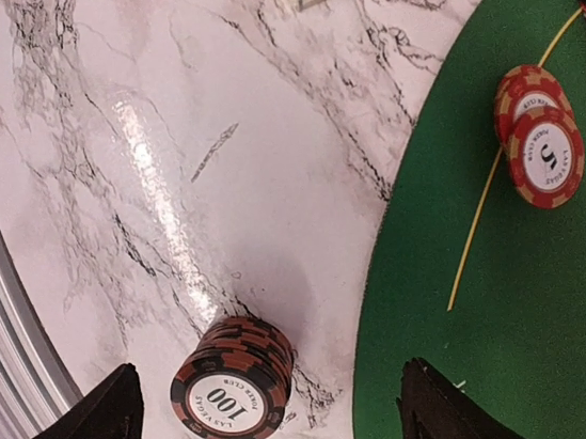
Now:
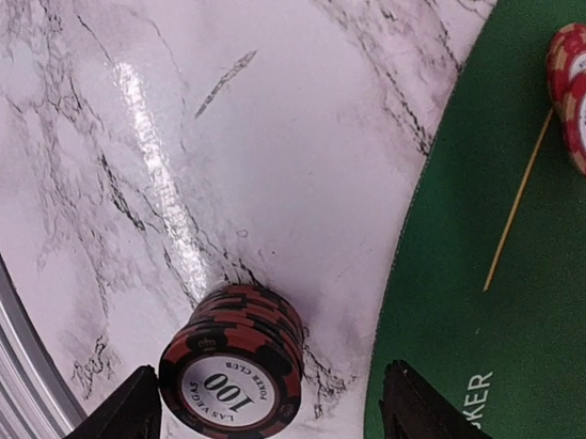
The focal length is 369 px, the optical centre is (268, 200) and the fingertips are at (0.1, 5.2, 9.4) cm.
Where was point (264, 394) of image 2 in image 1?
[255, 405]
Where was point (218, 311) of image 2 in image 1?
[219, 339]
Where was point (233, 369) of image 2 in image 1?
[229, 385]
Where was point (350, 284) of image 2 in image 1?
[329, 312]
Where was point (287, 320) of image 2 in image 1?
[276, 345]
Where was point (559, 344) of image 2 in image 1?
[528, 351]
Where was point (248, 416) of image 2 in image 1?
[243, 423]
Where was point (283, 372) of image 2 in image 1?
[269, 386]
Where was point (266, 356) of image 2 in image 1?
[255, 373]
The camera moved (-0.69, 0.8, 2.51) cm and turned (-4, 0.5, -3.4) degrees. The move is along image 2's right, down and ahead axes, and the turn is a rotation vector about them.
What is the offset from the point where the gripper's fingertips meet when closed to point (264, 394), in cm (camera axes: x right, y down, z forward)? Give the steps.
Same point in image 1: (255, 405)
Lens distortion: too large to triangulate
Depth ≈ 8.8 cm
Right of the camera ≈ -0.1 cm
Down from the camera ≈ 5.1 cm
From the fingertips = (right, down, depth) − fingertips = (-0.1, 5.1, 8.8) − (0.1, 5.2, 9.4) = (-0.2, -0.1, -0.6) cm
Between the fingers? yes
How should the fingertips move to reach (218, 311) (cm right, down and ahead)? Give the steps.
Same point in image 1: (219, 339)
Lens distortion: small
Without the rotation = (219, 339) rotated by (4, -0.5, 3.4) degrees = (210, 307)
Disparity in x = 210 − 218 = -8 px, too small to triangulate
Depth ≈ 9.9 cm
Right of the camera = (x − centre x) × depth / focal length = (218 − 268) × 9.9 / 369 = -1.3 cm
Down from the camera = (y − centre y) × depth / focal length = (311 − 200) × 9.9 / 369 = 3.0 cm
From the fingertips = (right, down, depth) − fingertips = (-1.3, 3.0, 9.9) − (0.1, 5.2, 9.4) = (-1.4, -2.2, 0.5) cm
Between the fingers? maybe
